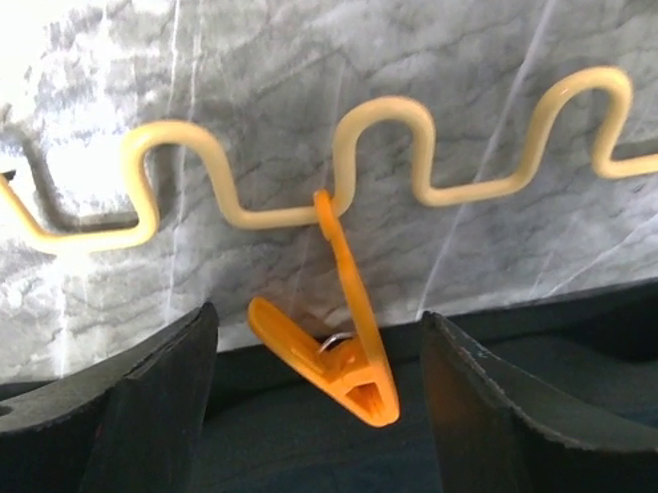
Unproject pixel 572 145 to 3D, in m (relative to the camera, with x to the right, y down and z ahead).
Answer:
(0.064, -0.027, 0.137)

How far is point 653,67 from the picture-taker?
128 millimetres

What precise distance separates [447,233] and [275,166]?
52 millimetres

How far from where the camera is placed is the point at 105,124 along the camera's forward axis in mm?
121

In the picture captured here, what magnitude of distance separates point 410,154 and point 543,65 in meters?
0.038

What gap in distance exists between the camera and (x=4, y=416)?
0.072 meters

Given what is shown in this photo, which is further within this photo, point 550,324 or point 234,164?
point 550,324

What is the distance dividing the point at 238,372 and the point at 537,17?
0.418 ft

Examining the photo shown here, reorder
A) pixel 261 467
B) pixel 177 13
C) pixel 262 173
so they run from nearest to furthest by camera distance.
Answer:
pixel 177 13, pixel 262 173, pixel 261 467

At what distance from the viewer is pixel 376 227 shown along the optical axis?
0.143m

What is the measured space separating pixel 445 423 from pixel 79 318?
105mm

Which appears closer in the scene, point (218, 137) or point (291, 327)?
point (218, 137)

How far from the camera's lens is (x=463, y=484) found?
0.096m

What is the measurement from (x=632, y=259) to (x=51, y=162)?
16.6 centimetres

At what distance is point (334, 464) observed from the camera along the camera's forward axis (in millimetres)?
186

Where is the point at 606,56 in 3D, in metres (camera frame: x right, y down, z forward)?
(0.067, -0.046, 0.125)

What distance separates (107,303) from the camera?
0.147 metres

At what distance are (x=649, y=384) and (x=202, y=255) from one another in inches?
5.68

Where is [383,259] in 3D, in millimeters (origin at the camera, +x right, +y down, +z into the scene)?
(16, 4, 149)

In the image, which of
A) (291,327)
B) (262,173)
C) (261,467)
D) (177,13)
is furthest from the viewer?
(261,467)

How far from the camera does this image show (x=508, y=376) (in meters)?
0.094

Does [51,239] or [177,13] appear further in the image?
[51,239]

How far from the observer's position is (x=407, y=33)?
11.7cm
